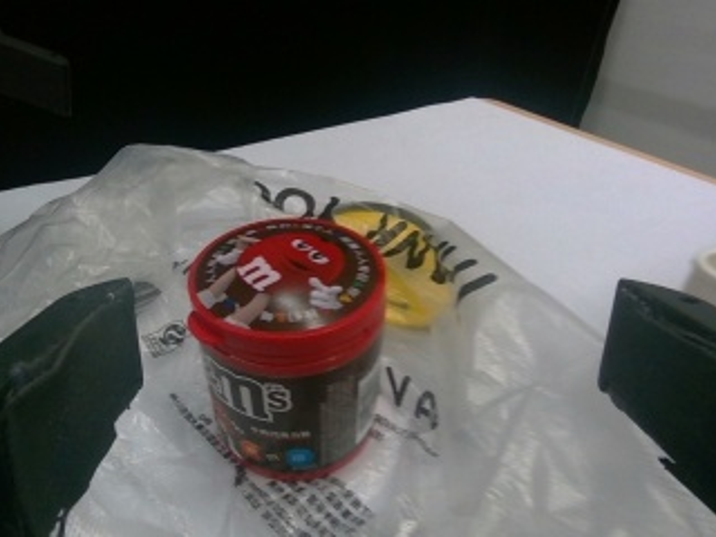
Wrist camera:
[request] need distance the spot at [672, 318] to the jar located at [285, 336]
(in centimeters)
[reply] 8.8
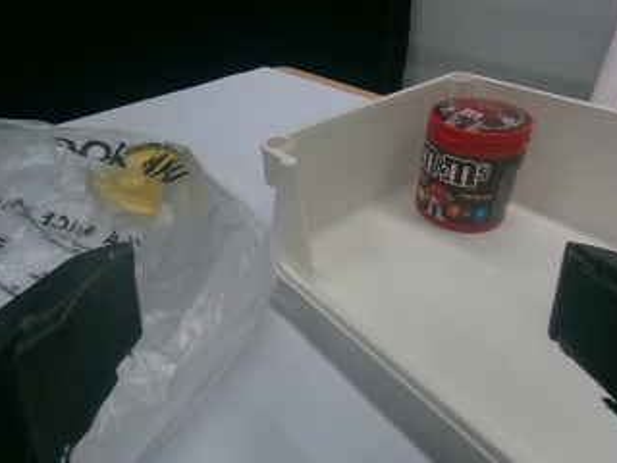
[request] need distance the bag located at [45, 215] to the spot at [527, 132]
(in centimeters)
[reply] 34.2
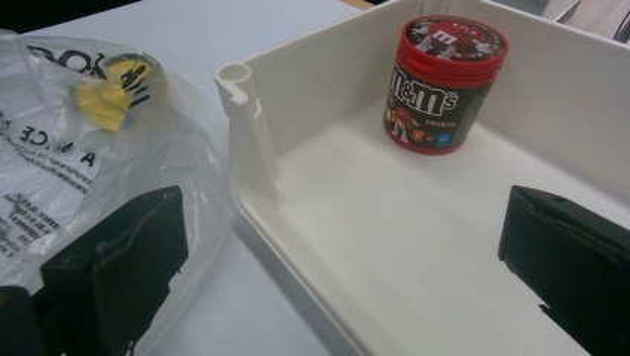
[request] need distance the spot at [428, 316] to the white tray located at [253, 126]
(in centimeters)
[reply] 13.1
